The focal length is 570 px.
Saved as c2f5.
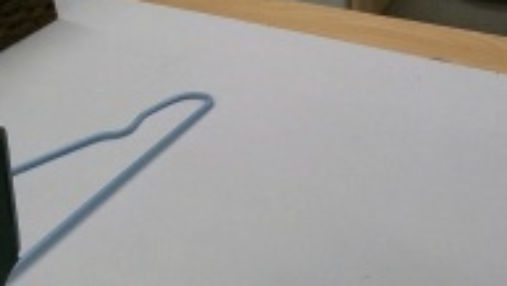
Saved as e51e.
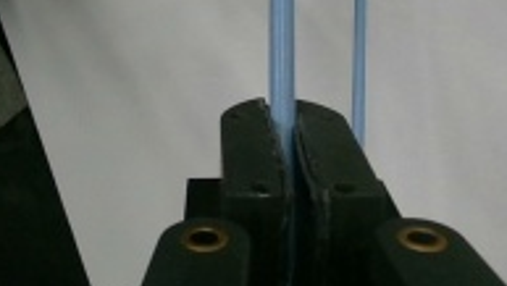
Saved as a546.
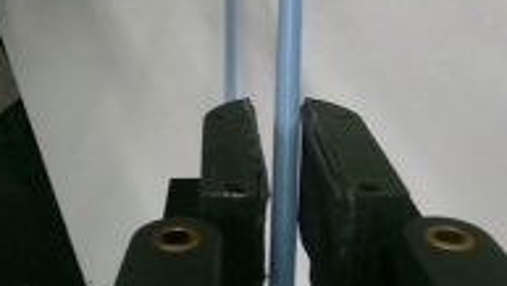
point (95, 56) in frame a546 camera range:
28.1 cm
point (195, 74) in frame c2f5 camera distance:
46.7 cm
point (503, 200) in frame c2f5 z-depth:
33.0 cm
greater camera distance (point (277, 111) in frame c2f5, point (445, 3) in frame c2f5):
point (445, 3) in frame c2f5
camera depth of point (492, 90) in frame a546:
23.4 cm
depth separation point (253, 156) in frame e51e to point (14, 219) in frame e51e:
18.9 cm
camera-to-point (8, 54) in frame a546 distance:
29.3 cm
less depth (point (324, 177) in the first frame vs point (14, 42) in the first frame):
point (324, 177) in the first frame
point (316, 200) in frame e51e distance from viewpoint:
8.1 cm
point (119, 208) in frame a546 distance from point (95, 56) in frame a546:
8.5 cm
